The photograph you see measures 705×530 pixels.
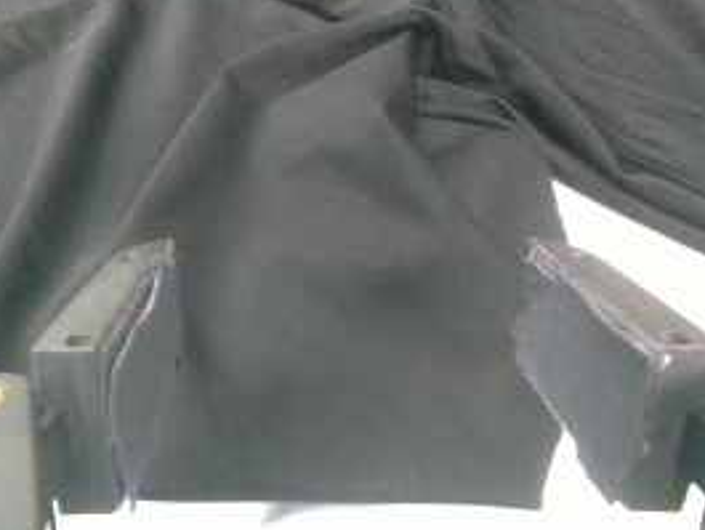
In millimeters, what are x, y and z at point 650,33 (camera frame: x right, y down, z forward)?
(131, -103, 267)

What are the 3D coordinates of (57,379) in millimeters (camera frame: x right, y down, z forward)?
(-34, 13, 64)

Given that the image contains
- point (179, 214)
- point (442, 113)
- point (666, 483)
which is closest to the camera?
point (666, 483)

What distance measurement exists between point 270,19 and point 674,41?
177 mm

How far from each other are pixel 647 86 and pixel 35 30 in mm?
257

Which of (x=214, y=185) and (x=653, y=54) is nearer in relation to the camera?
(x=214, y=185)

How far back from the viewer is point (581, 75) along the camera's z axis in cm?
25.3

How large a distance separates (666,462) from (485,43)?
0.668 feet

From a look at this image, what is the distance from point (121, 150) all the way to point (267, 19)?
0.301ft

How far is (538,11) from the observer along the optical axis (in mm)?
273

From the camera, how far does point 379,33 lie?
23.7 cm

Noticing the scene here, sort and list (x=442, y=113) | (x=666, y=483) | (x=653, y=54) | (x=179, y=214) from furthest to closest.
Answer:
(x=653, y=54) → (x=442, y=113) → (x=179, y=214) → (x=666, y=483)

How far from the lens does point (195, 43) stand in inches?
9.02

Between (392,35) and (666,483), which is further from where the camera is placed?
(392,35)

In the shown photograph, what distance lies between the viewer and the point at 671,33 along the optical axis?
266mm

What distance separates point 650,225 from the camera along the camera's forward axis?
8.17 inches

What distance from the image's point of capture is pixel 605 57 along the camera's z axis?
26.0 centimetres

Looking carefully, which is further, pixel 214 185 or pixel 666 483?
pixel 214 185

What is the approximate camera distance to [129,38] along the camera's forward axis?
22.7cm

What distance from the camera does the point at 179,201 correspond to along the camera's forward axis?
18.0cm

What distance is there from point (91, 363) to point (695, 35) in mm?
290

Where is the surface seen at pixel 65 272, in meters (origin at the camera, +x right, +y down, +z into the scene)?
(-0.087, 0.002, 0.167)

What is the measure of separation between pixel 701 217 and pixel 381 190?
11.2 centimetres
